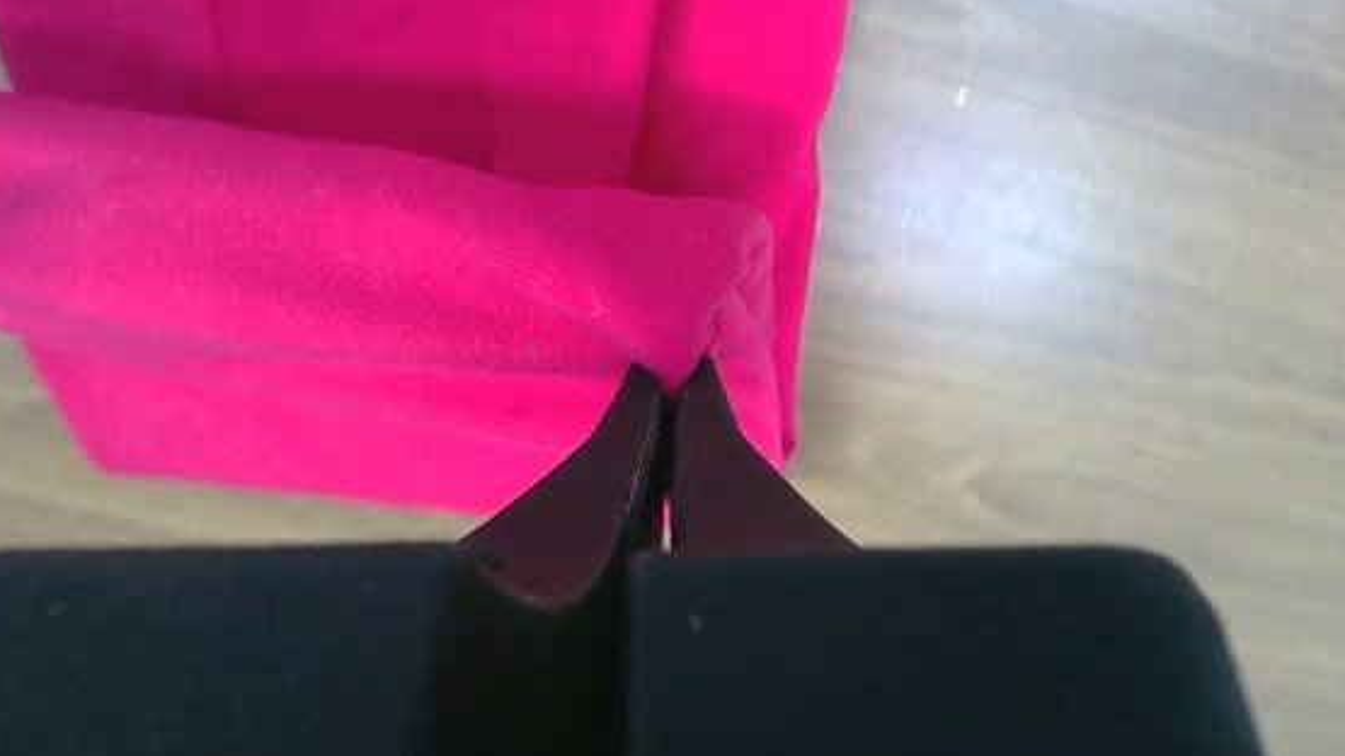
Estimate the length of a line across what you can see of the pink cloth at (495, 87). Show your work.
Physical size ~ 22.2 cm
Edges: (15, 87), (830, 87)
Size in pixels = 830 - 15 = 815 px
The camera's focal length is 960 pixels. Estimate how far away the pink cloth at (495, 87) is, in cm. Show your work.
Distance = focal length * physical size / size in pixels = 960 * 22.2 / 815 = 26.1 cm
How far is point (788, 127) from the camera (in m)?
0.255
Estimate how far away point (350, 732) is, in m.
0.030
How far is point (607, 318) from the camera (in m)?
0.142
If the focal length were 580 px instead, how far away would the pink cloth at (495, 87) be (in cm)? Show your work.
Distance = focal length * physical size / size in pixels = 580 * 22.2 / 815 = 15.8 cm
